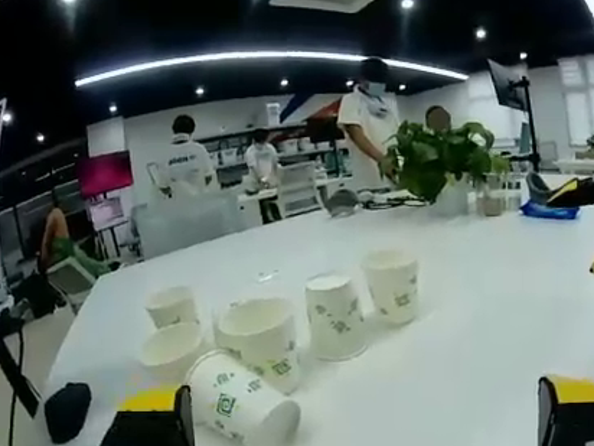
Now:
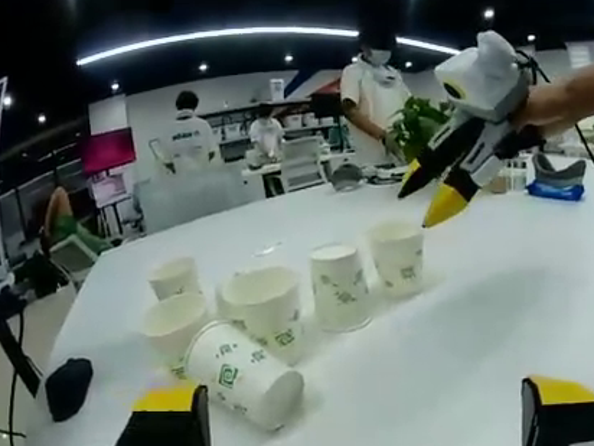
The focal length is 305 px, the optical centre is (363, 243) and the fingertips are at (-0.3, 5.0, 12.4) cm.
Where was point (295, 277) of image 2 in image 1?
[290, 307]
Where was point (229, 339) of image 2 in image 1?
[226, 369]
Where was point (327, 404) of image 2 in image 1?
[325, 431]
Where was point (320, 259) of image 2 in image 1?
[315, 289]
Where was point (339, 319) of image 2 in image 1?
[335, 347]
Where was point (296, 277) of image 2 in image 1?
[291, 308]
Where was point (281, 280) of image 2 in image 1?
[277, 311]
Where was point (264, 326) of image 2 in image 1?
[260, 356]
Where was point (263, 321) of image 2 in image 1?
[259, 351]
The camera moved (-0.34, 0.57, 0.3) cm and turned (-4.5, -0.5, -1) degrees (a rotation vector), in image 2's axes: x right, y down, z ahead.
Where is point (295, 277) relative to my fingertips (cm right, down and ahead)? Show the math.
Match in image 1: (290, 307)
Lens distortion: small
Without the rotation = (290, 307) rotated by (4.5, 0.5, 1) degrees = (293, 281)
Parallax in y = 281 − 277 = 4 px, too small to triangulate
Estimated depth ≈ 28.3 cm
Right of the camera ≈ -6.5 cm
Down from the camera ≈ 3.2 cm
Offset = (right, down, depth) − fingertips = (-6.5, 3.2, 28.3) − (-0.3, 5.0, 12.4) = (-6.2, -1.8, 15.9) cm
If I closed now, would that point be between the fingertips? no
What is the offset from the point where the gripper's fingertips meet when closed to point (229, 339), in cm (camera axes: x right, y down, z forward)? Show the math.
Match in image 1: (226, 369)
Lens distortion: too large to triangulate
Estimated depth ≈ 22.3 cm
Right of the camera ≈ -10.9 cm
Down from the camera ≈ 7.9 cm
Offset = (right, down, depth) − fingertips = (-10.9, 7.9, 22.3) − (-0.3, 5.0, 12.4) = (-10.6, 2.9, 9.9) cm
If I closed now, would that point be between the fingertips? no
